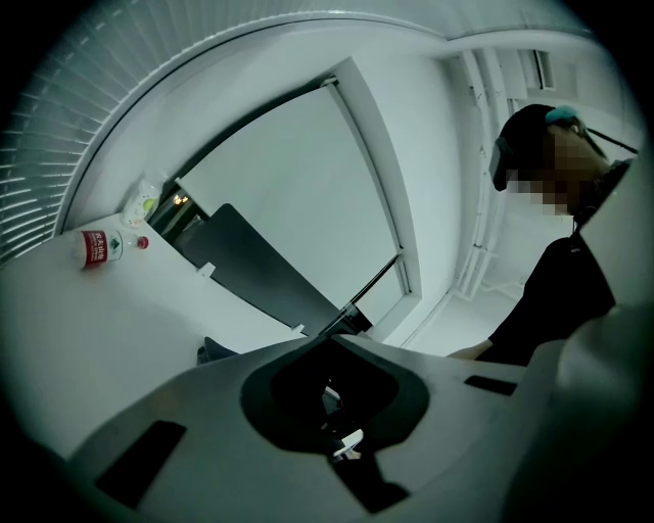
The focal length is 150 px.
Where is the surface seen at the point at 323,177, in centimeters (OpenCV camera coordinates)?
(-1.3, -40.4, 67.4)

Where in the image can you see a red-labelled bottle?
(101,246)

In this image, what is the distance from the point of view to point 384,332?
1.499 m

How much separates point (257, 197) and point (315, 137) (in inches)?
14.81

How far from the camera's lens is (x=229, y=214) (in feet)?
1.422

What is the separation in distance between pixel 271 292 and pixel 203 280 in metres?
0.262

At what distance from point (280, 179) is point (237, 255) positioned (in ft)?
1.195

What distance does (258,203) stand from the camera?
594mm

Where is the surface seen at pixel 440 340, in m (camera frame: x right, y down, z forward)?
(1.623, 1.109, 1.755)

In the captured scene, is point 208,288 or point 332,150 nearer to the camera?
point 208,288

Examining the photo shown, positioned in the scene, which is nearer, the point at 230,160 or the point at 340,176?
the point at 230,160

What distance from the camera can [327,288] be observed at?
3.202 ft

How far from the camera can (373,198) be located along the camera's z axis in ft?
2.813

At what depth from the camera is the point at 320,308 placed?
784 millimetres

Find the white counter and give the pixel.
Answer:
[92, 327]

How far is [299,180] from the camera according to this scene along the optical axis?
0.632 m

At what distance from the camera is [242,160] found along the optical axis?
0.497 m

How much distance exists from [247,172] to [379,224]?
0.802 metres

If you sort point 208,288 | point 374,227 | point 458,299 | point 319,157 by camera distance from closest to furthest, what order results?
point 208,288 → point 319,157 → point 374,227 → point 458,299
